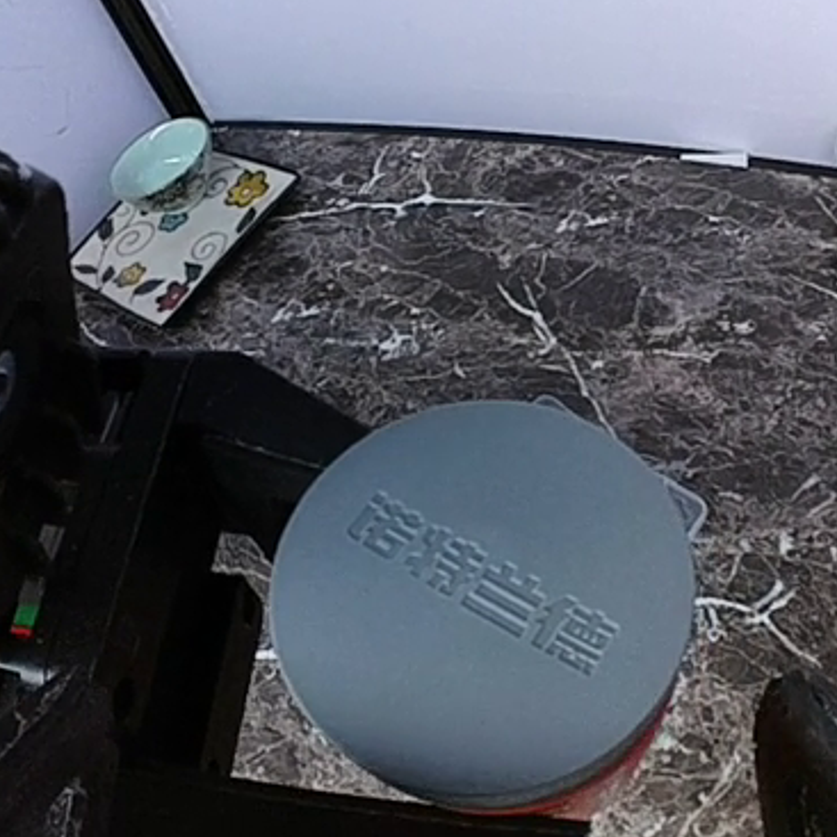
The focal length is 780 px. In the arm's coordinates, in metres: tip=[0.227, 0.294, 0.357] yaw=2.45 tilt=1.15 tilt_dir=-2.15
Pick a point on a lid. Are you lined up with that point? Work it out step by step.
Lid: at (482, 580)
Where the gripper would land if lowered straight down: (435, 726)
Gap right in the image ≈ 0.011 m
Gap up in the image ≈ 0.014 m
Image right, in the arm's axes = (cos(yaw), sin(yaw)) = (cos(2.45), sin(2.45)) = (-0.770, 0.638)
Image up, in the arm's axes = (-sin(yaw), cos(yaw)) = (-0.638, -0.770)
Move = gap right × image right + gap up × image up = 0.011 × (-0.770, 0.638) + 0.014 × (-0.638, -0.770) = (-0.017, -0.004) m
Target = tip + move = (0.227, 0.294) + (-0.017, -0.004) = (0.210, 0.290) m
Distance to move = √((-0.017)² + (-0.004)²) = 0.017 m
Lined up (within 0.02 m)? 0.017 < 0.02, so yes
